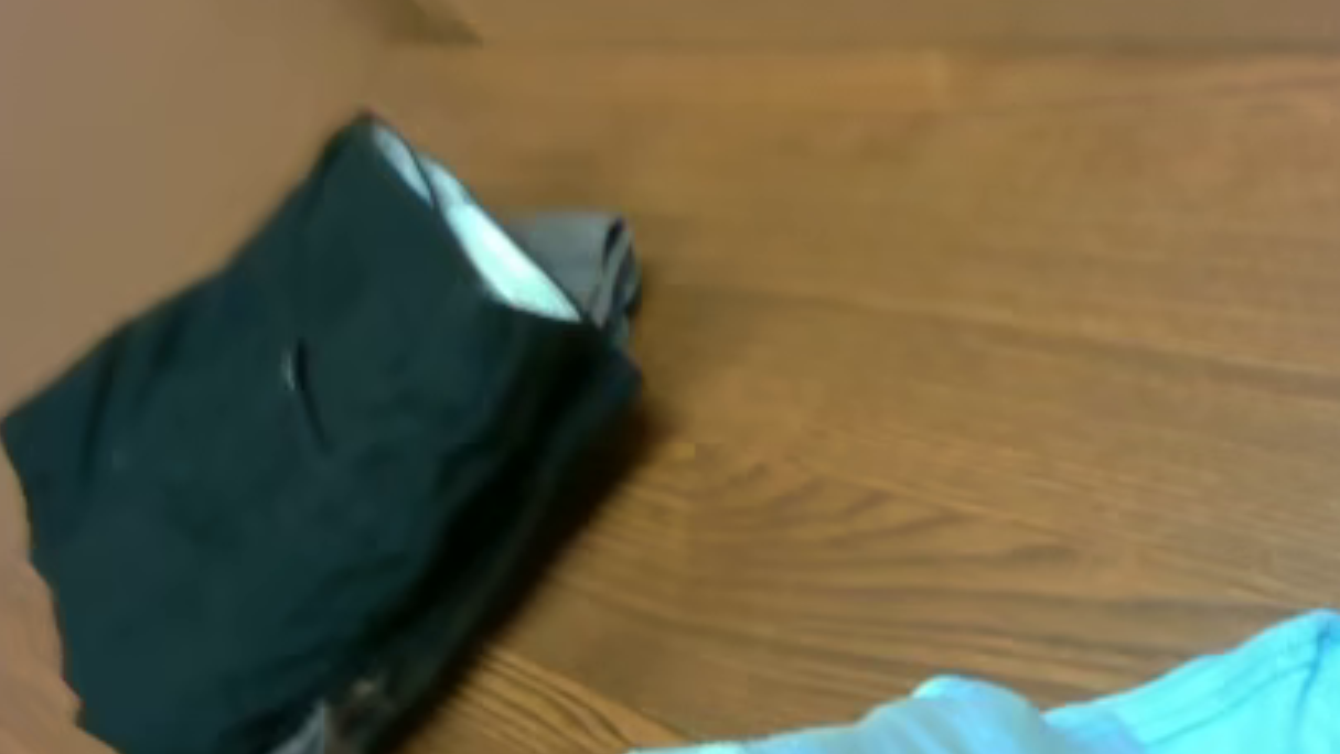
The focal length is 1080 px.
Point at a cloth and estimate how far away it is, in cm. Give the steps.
Pixel: (296, 458)
Edges: (69, 683), (545, 278)
Apparent size = √((545 - 69)² + (683 - 278)²) = 625 px
Actual size ≈ 26.6 cm
Distance = focal length × actual size / apparent size = 1080 × 26.6 / 625 = 46.0 cm
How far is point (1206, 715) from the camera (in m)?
0.335
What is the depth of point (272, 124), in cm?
76.3
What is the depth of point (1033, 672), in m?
0.387
